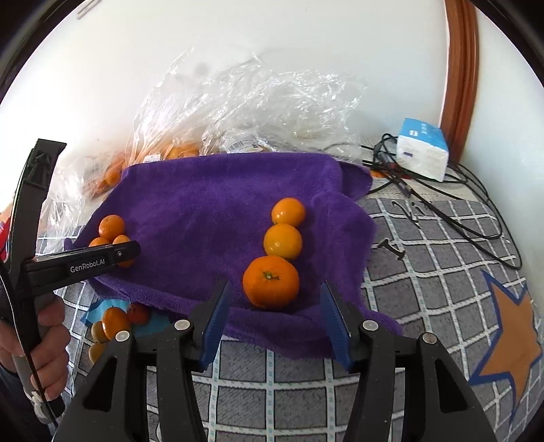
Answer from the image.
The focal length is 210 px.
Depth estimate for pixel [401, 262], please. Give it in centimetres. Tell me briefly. Roughly 16.8 centimetres.
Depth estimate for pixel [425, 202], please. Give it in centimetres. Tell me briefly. Roughly 22.5 centimetres.
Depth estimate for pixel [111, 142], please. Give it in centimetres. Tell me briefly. Roughly 37.4 centimetres.
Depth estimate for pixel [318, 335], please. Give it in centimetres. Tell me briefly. Roughly 11.5 centimetres.
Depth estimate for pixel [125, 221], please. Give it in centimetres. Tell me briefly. Roughly 24.9 centimetres.
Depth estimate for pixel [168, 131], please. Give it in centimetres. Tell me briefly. Roughly 32.7 centimetres.
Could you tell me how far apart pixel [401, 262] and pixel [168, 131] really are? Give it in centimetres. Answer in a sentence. My estimate is 42.0 centimetres.
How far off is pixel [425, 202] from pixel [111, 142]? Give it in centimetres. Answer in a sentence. I'd say 66.3 centimetres.
